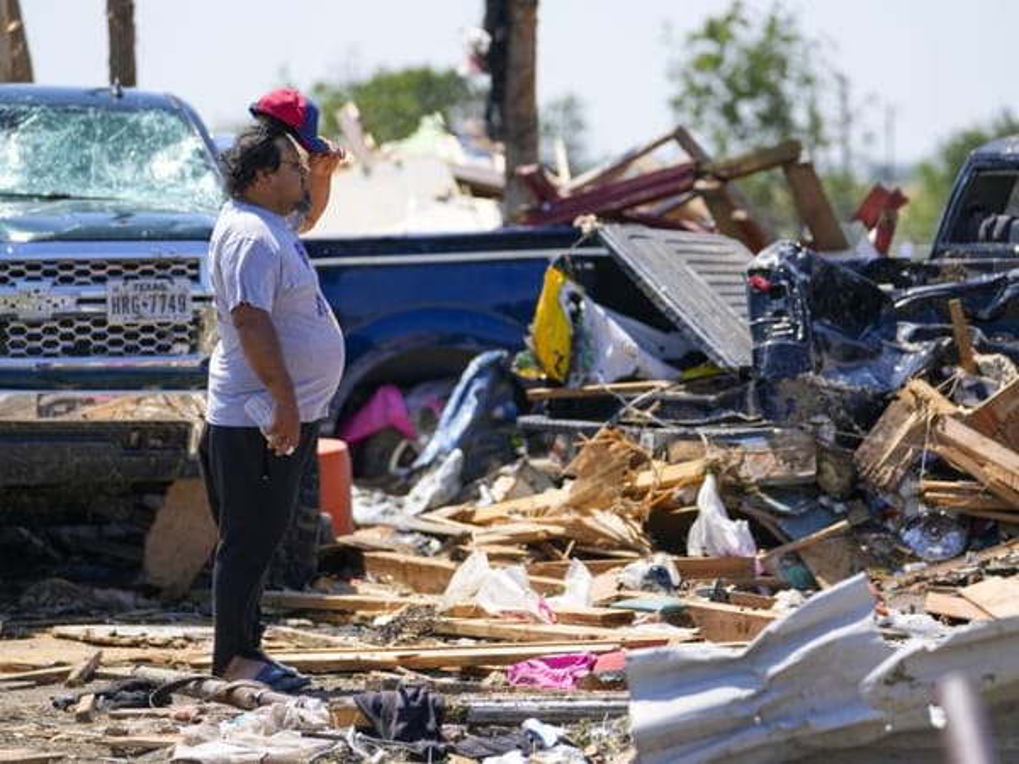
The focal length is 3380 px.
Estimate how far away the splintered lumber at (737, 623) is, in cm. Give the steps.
Endpoints: (686, 606), (775, 619)
True size ≈ 34.3 cm
Apparent size = √((775 − 686)² + (619 − 606)²) = 90 px
Distance = focal length × true size / apparent size = 3380 × 34.3 / 90 = 1288.2 cm
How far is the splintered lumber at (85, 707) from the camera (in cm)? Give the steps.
Endpoints: (86, 694), (86, 722)
True size ≈ 9.5 cm
Apparent size = 722 − 694 = 28 px
Distance = focal length × true size / apparent size = 3380 × 9.5 / 28 = 1146.8 cm
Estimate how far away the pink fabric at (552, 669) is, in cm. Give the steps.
Endpoints: (506, 676), (593, 668)
True size ≈ 31.5 cm
Apparent size = √((593 − 506)² + (676 − 668)²) = 87 px
Distance = focal length × true size / apparent size = 3380 × 31.5 / 87 = 1223.8 cm
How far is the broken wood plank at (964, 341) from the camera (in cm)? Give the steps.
Endpoints: (954, 298), (971, 374)
True size ≈ 38.4 cm
Apparent size = √((971 − 954)² + (374 − 298)²) = 78 px
Distance = focal length × true size / apparent size = 3380 × 38.4 / 78 = 1664.0 cm
